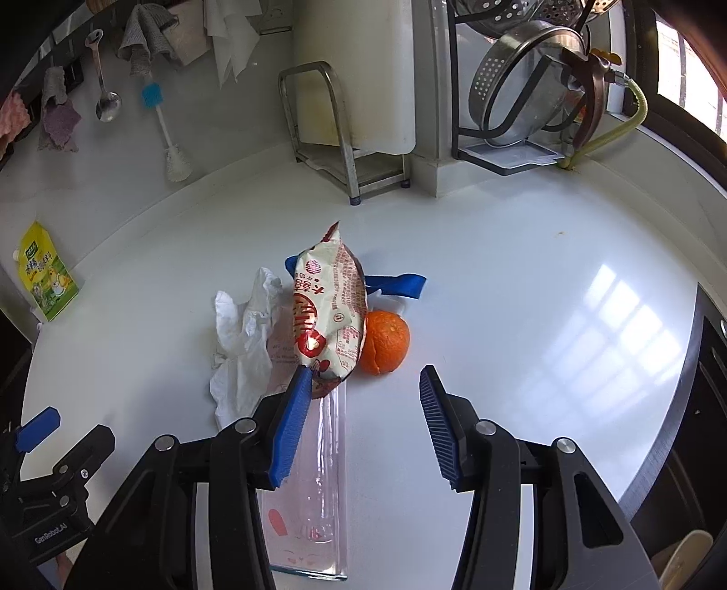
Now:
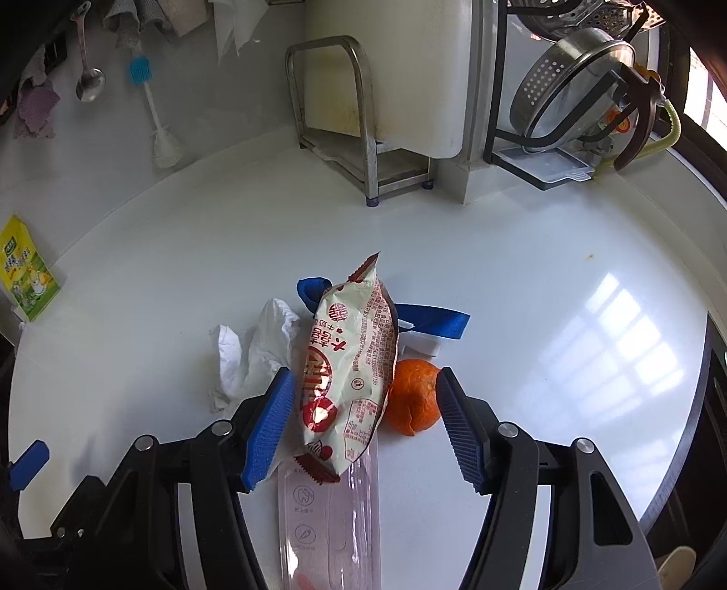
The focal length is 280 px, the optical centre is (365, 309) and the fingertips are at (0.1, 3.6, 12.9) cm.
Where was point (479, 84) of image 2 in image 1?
[438, 90]
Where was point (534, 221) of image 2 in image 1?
[506, 208]
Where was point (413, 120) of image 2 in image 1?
[376, 126]
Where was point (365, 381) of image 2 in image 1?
[344, 315]
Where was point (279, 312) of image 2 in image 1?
[263, 275]
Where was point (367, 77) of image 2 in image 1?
[339, 95]
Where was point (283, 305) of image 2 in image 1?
[267, 270]
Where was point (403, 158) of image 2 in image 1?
[381, 162]
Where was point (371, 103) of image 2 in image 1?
[345, 115]
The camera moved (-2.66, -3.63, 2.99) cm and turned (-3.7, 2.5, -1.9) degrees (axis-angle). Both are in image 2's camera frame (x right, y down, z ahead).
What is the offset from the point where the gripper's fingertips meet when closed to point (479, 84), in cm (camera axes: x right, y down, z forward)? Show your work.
Match in image 1: (438, 90)
Lens distortion: too large to triangulate
Depth by eye ≈ 17.0 cm
Right of the camera ≈ 10.0 cm
Down from the camera ≈ -19.8 cm
Offset = (right, down, depth) - fingertips = (10.0, -19.8, 17.0) - (0.1, 3.6, 12.9) = (9.9, -23.4, 4.1) cm
Between the fingers? no
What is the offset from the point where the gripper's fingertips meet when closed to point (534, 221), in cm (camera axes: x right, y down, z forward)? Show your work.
Match in image 1: (506, 208)
Lens distortion: too large to triangulate
Depth by eye ≈ 24.5 cm
Right of the camera ≈ 17.9 cm
Down from the camera ≈ -9.4 cm
Offset = (right, down, depth) - fingertips = (17.9, -9.4, 24.5) - (0.1, 3.6, 12.9) = (17.8, -13.0, 11.6) cm
Between the fingers? no
